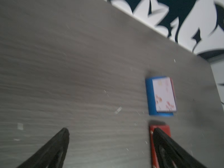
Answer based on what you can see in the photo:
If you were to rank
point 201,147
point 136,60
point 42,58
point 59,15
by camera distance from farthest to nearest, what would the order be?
1. point 201,147
2. point 136,60
3. point 59,15
4. point 42,58

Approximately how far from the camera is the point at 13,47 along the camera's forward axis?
0.167 metres

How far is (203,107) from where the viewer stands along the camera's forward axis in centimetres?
45.5

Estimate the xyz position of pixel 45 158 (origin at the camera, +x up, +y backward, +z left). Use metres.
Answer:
(-0.047, -0.063, 0.045)

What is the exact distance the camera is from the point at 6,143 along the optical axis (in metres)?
0.137

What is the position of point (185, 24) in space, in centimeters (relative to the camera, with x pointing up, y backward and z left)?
(25.6, -43.6, -33.9)

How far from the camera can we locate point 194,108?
416 mm

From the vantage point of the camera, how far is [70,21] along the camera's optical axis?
0.239 metres

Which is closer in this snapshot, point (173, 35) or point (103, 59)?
point (103, 59)

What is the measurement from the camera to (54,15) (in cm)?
22.2

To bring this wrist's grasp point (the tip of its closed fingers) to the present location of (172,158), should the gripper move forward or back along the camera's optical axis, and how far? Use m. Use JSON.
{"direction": "back", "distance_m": 0.026}

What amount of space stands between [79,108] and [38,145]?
8.2 cm

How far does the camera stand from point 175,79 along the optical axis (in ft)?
1.341

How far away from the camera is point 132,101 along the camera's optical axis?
26.8cm

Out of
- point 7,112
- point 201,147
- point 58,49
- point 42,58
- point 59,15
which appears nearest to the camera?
point 7,112

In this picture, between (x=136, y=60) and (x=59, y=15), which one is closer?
(x=59, y=15)

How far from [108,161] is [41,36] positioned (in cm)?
28.8

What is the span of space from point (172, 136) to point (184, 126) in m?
0.084

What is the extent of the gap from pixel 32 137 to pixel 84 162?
0.100 meters

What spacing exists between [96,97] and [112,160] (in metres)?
0.130

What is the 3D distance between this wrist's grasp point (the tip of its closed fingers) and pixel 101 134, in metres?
0.125

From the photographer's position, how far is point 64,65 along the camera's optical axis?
20.4 centimetres

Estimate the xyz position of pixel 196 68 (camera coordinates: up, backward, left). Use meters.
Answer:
(0.086, -0.547, -0.477)

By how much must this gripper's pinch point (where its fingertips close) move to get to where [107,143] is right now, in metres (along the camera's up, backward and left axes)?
(-0.073, -0.113, 0.006)

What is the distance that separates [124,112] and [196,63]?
601 mm

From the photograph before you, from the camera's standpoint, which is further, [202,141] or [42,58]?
[202,141]

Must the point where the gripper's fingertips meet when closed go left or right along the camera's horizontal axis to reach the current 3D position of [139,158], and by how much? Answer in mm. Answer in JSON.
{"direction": "right", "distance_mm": 72}
